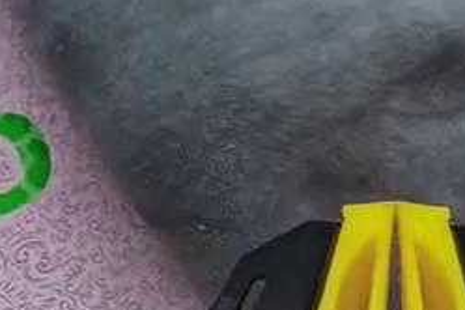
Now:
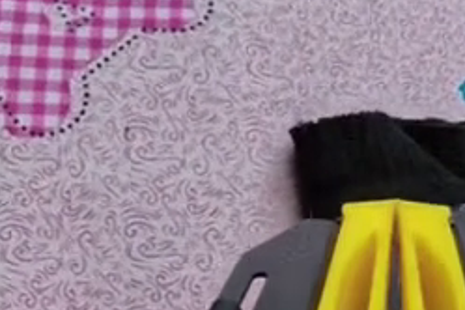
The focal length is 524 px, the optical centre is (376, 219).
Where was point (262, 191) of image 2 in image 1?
out of view
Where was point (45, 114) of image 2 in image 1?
out of view
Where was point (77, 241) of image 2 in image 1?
out of view
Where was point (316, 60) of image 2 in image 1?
out of view
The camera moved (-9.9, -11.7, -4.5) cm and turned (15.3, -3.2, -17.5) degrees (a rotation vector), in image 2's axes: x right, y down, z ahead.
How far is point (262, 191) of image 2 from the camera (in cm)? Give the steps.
Match in image 1: out of view, so can't triangulate
Depth ≈ 26.7 cm
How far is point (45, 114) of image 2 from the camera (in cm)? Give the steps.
Match in image 1: out of view, so can't triangulate
Depth ≈ 21.4 cm
